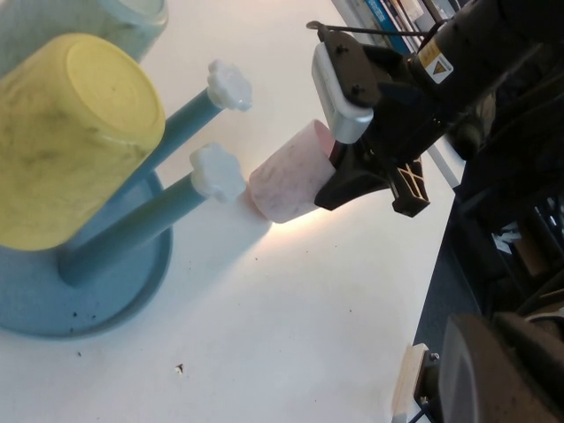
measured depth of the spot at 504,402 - 8.1 cm
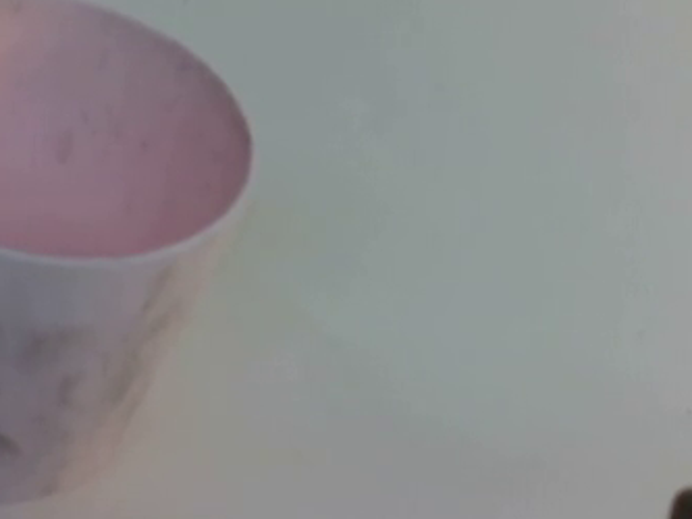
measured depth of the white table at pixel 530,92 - 43.8 cm
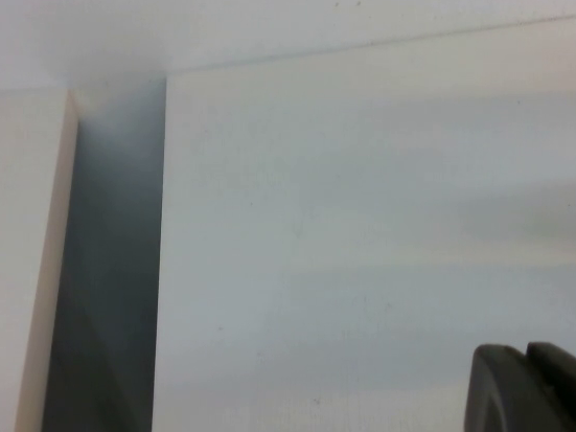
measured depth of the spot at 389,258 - 35.2 cm
